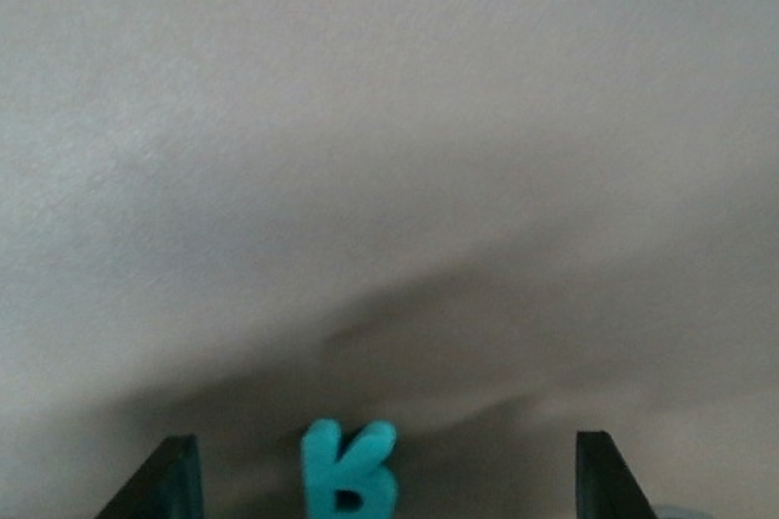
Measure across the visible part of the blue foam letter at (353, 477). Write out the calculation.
Real size ≈ 2.6 cm
Opposite edges: (303, 477), (393, 477)
Apparent size = 393 − 303 = 90 px
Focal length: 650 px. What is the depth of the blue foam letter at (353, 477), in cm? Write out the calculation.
Distance = focal length × real size / apparent size = 650 × 2.6 / 90 = 18.8 cm
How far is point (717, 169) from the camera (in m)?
0.162
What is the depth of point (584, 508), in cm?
14.0
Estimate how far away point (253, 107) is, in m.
0.169
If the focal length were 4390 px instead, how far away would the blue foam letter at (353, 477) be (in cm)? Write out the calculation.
Distance = focal length × real size / apparent size = 4390 × 2.6 / 90 = 126.8 cm
